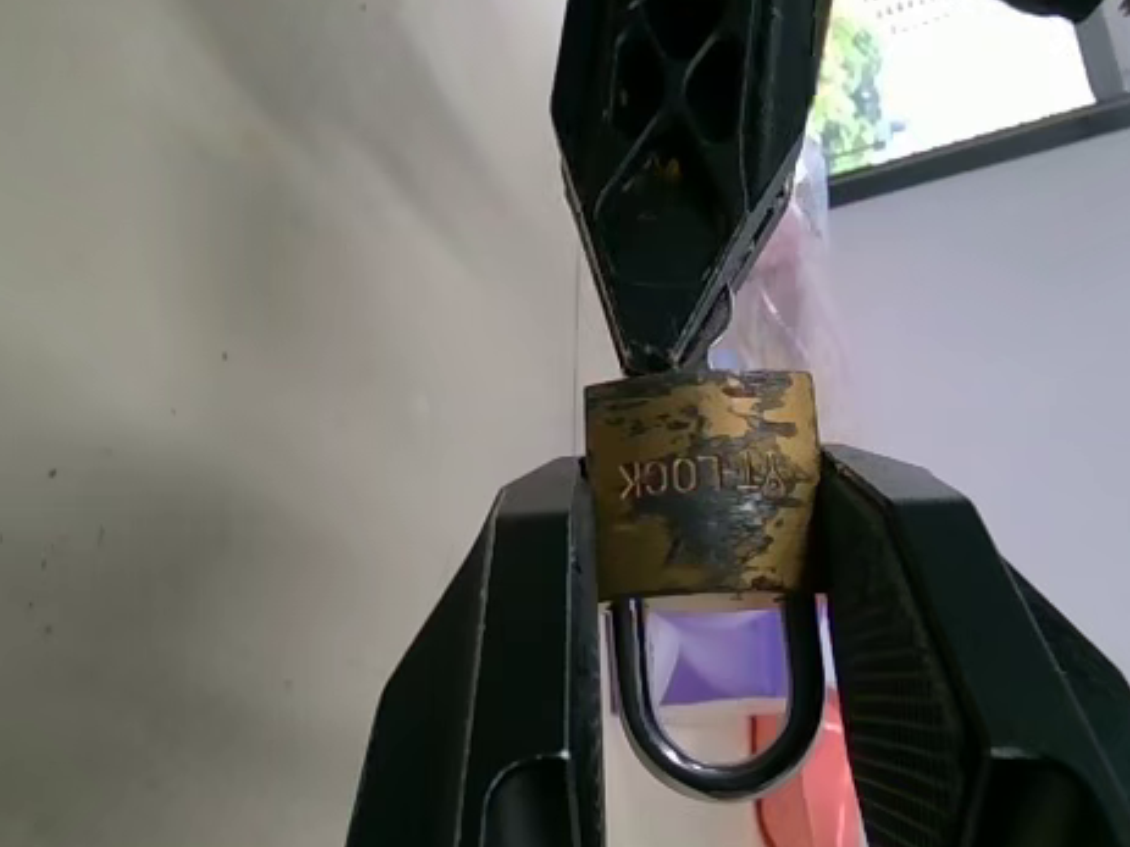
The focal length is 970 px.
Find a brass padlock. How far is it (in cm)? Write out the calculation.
Location: (699, 489)
Edges: (701, 371), (710, 796)
Apparent span = √((710 − 701)² + (796 − 371)²) = 425 px
Real span ≈ 4.5 cm
Distance from the camera = focal length × real span ÷ apparent span = 970 × 4.5 ÷ 425 = 10.3 cm
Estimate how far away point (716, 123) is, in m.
0.10
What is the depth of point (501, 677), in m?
0.07
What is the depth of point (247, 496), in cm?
18.5
